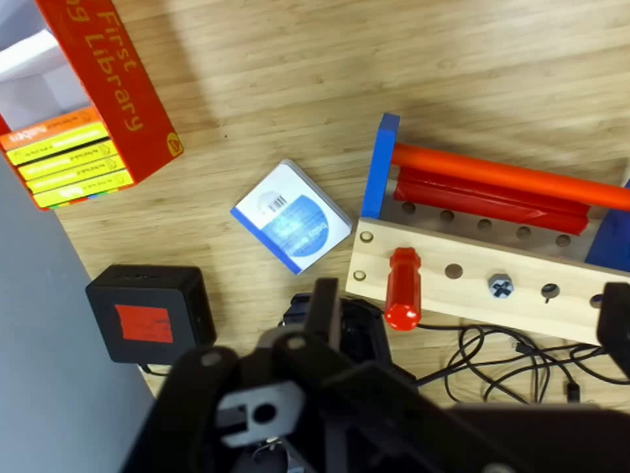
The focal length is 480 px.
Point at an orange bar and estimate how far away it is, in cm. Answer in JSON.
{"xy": [590, 192], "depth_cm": 40.2}
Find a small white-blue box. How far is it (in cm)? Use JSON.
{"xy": [287, 212], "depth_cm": 48.9}
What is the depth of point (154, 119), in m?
0.449
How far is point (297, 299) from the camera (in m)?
0.538
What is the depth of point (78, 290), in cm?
107.8
